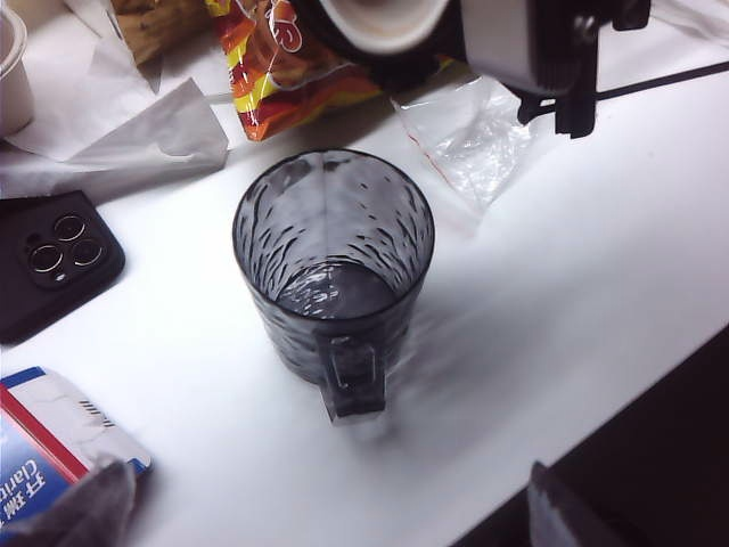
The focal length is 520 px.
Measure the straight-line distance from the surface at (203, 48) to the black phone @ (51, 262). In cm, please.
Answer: 17.8 centimetres
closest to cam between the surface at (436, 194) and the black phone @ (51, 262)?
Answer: the black phone @ (51, 262)
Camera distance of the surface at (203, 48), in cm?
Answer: 35.6 centimetres
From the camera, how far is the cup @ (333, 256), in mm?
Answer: 280 millimetres
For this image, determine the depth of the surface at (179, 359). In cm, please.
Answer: 26.6 centimetres
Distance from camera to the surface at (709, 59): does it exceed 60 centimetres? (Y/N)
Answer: N
